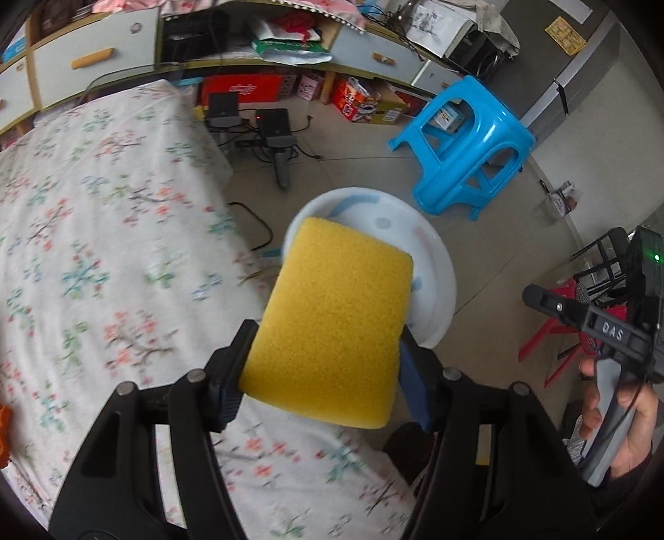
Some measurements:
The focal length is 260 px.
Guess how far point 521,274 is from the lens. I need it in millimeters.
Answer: 947 millimeters
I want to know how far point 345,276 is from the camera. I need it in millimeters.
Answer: 107 millimeters
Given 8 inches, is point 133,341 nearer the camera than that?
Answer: yes
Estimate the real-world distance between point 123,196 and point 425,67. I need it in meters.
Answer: 1.212 meters
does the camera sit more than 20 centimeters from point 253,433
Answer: no
